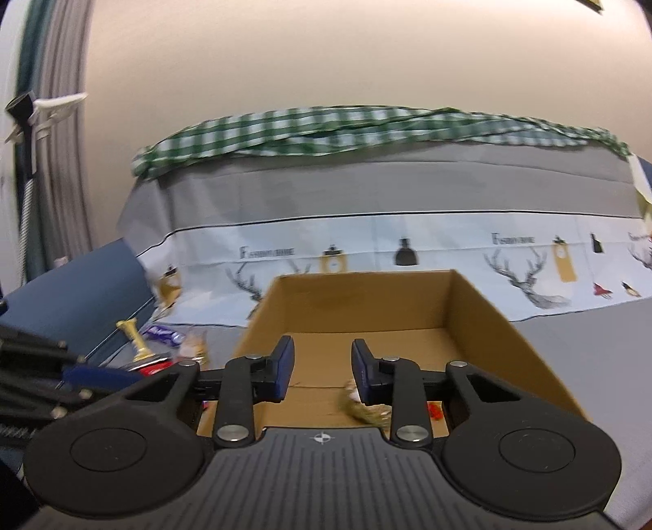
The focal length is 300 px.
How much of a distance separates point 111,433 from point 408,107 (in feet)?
2.747

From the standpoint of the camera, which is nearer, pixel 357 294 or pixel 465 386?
pixel 465 386

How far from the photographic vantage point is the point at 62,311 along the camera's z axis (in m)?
0.361

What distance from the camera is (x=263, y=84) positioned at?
767mm

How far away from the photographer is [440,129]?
65.8cm

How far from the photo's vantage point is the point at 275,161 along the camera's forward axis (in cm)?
68.7

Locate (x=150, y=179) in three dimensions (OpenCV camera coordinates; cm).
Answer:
(-44.4, -24.4, 66.5)

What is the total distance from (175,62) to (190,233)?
632 mm

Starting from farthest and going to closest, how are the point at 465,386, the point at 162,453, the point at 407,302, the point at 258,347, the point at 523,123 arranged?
the point at 523,123
the point at 407,302
the point at 258,347
the point at 465,386
the point at 162,453

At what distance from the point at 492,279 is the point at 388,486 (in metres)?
0.715

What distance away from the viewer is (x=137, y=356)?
1.488 feet

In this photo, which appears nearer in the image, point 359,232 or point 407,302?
point 407,302

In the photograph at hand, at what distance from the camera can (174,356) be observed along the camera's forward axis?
1.539 ft

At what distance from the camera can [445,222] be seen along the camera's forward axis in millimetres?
682

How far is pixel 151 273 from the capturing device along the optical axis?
0.615 metres

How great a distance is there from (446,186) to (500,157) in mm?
192

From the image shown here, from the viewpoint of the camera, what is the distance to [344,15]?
2.261ft

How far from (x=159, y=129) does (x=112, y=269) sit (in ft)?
1.833

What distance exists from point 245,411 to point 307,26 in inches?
40.05

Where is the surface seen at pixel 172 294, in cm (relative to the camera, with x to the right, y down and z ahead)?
(-36.7, 4.8, 67.8)

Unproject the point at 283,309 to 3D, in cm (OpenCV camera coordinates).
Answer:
(-6.3, 5.6, 47.8)

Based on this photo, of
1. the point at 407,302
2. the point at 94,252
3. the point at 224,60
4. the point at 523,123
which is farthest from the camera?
the point at 224,60

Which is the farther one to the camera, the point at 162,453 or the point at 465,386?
the point at 465,386
